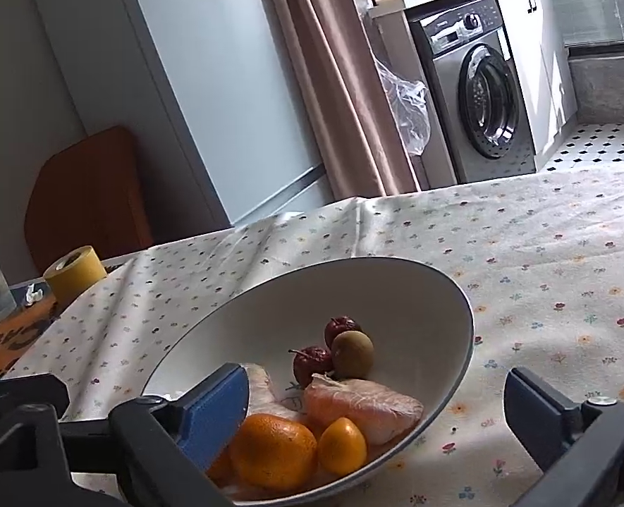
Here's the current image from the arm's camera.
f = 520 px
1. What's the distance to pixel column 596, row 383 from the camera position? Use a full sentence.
As far as I can tell, pixel column 596, row 383 is 23.2 cm from the camera.
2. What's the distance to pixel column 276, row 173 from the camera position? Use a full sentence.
As far as I can tell, pixel column 276, row 173 is 123.4 cm from the camera.
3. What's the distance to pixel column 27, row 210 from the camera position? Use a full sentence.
As far as I can tell, pixel column 27, row 210 is 131.1 cm from the camera.
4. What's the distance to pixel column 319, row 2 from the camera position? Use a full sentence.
As far as I can tell, pixel column 319, row 2 is 119.3 cm from the camera.
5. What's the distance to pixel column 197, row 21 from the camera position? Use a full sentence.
As far as I can tell, pixel column 197, row 21 is 105.1 cm from the camera.
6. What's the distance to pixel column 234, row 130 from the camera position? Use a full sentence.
As far as I can tell, pixel column 234, row 130 is 114.3 cm from the camera.
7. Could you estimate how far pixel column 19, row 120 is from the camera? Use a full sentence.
From where the picture was taken, pixel column 19, row 120 is about 127.1 cm away.
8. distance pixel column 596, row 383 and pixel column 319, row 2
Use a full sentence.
The straight-line distance between pixel column 596, row 383 and pixel column 319, row 2 is 118.7 cm.
